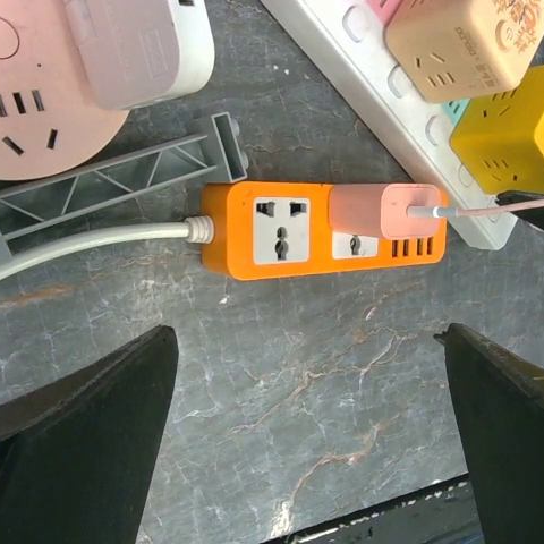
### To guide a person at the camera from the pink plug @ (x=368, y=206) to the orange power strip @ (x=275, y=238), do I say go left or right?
left

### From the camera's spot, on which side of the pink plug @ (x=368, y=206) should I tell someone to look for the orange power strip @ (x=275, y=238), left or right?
left

